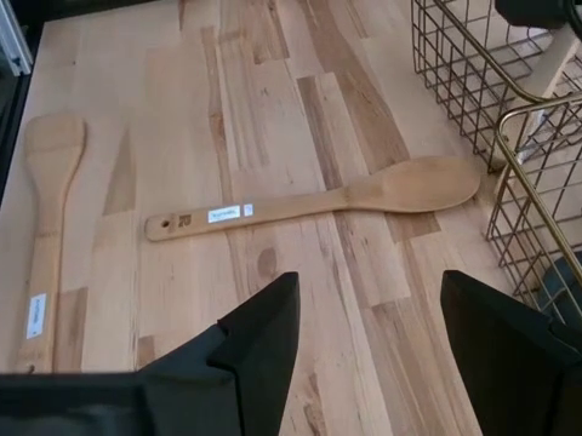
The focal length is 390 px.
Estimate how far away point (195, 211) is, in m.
0.364
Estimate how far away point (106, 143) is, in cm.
41.6
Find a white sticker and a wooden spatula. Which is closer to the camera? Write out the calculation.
White sticker: at (39, 300), depth: about 32.6 cm
Wooden spatula: at (427, 183), depth: about 36.7 cm
Compare the depths: 32.6 < 36.7
Closer to the camera: white sticker
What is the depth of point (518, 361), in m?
0.069
